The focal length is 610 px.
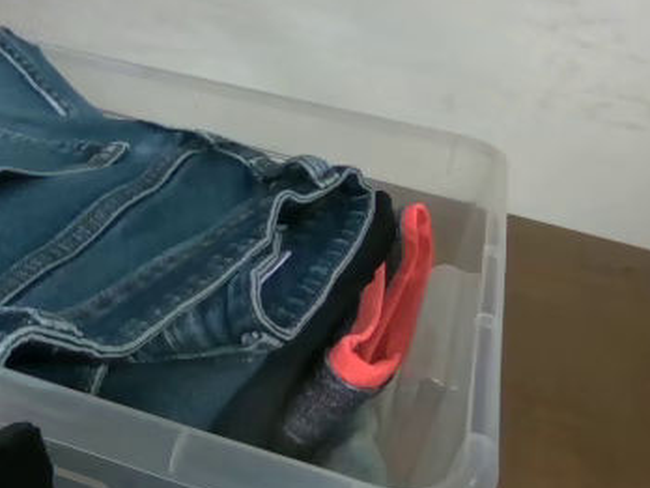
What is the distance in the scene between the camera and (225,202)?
0.30 m

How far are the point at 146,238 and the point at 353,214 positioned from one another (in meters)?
0.10

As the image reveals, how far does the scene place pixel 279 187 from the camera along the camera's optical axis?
30.3 cm

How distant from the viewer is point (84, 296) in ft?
0.76

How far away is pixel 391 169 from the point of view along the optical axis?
39.3cm

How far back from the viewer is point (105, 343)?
0.654 ft

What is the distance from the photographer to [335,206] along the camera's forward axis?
0.990 ft

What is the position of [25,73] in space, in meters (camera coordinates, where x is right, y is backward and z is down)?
(-0.187, -0.379, -0.107)

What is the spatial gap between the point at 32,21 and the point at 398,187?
522 mm

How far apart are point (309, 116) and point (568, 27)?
283 millimetres

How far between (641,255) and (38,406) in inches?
22.37

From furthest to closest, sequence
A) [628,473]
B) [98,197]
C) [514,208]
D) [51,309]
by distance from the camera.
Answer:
[514,208] > [628,473] > [98,197] > [51,309]

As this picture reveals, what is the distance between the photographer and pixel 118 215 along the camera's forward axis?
0.28 m

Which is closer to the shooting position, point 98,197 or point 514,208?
point 98,197

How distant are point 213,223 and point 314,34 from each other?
1.202ft

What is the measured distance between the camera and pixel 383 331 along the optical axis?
10.58 inches

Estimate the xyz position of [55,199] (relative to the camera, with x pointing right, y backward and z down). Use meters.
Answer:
(-0.121, -0.274, -0.020)

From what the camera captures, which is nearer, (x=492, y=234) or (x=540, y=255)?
(x=492, y=234)

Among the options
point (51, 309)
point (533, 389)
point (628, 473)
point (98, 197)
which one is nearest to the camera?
point (51, 309)

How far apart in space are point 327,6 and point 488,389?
1.612 ft

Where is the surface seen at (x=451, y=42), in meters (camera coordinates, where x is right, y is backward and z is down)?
(0.118, -0.561, -0.189)

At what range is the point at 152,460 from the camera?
0.14 metres
